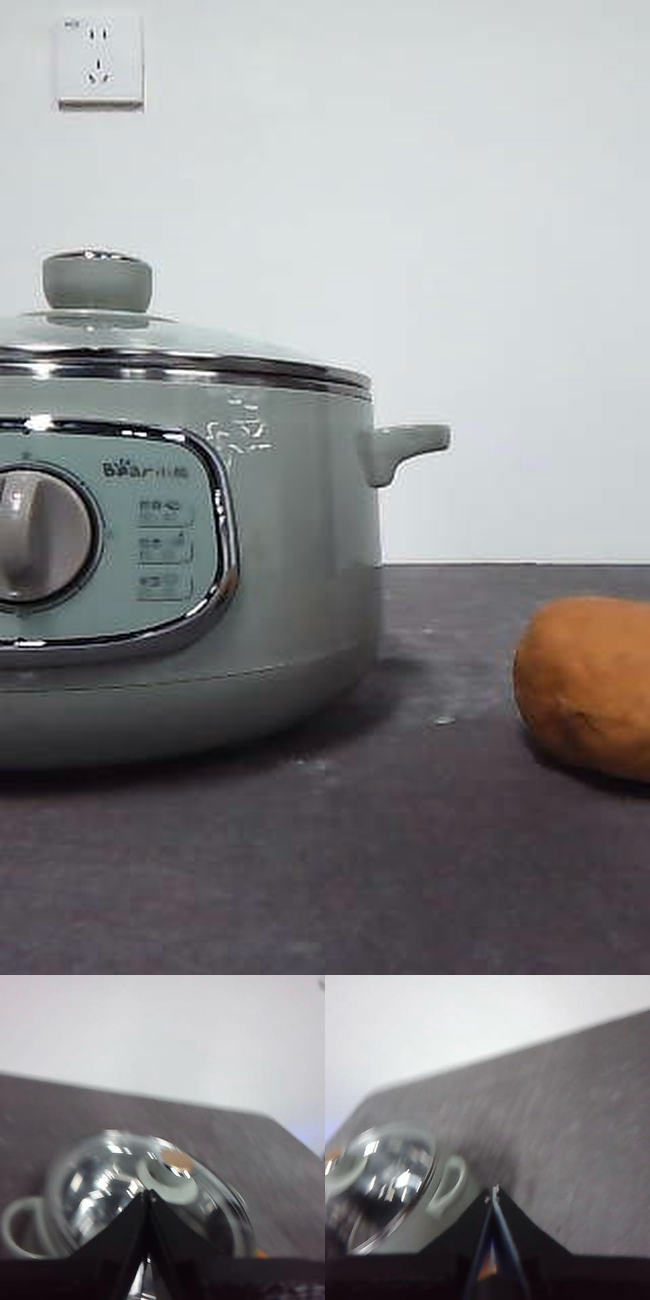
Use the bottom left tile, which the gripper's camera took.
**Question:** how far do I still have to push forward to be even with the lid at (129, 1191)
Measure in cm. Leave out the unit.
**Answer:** 22.5

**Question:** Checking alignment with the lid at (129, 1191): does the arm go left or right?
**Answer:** left

